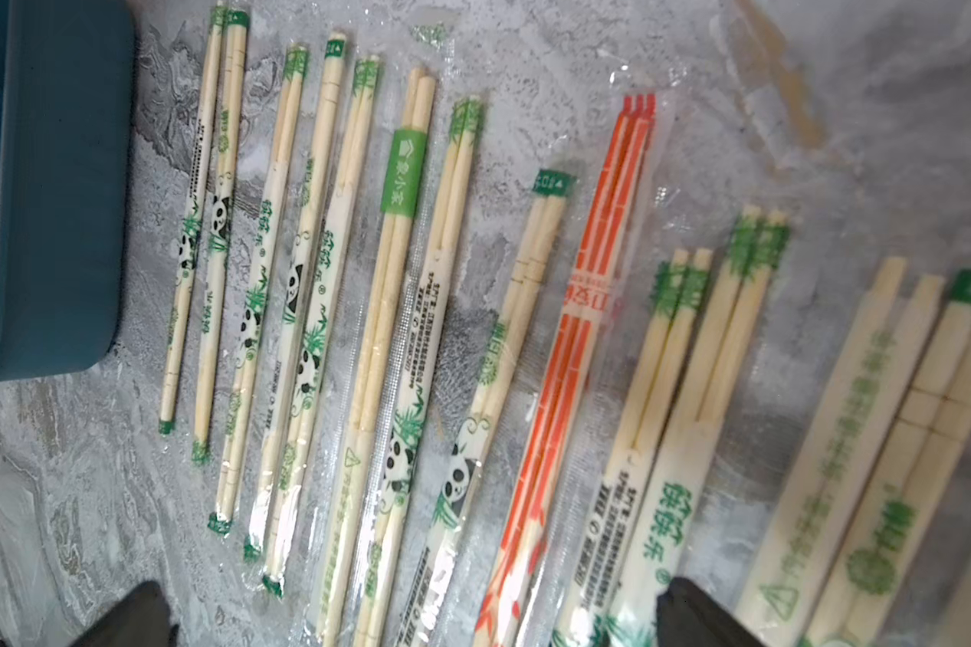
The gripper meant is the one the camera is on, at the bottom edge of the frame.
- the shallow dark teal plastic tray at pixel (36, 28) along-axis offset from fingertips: 22 centimeters
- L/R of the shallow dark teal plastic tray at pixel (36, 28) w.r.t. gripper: left
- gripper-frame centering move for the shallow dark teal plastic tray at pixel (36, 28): left: 19 centimeters, then up: 9 centimeters
